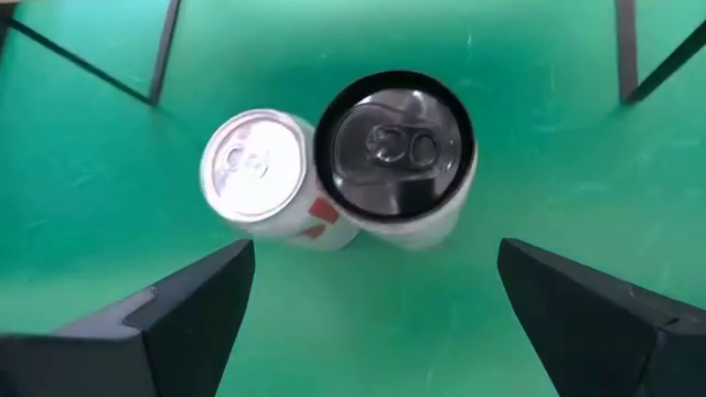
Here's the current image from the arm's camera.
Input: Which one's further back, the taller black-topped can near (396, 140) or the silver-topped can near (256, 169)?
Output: silver-topped can
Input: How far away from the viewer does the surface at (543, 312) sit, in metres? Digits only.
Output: 0.09
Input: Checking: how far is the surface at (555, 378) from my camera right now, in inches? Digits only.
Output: 3
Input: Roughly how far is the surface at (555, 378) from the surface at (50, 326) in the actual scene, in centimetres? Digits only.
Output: 41
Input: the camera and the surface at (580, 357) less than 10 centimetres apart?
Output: yes
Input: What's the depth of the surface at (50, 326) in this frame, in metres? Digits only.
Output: 0.33
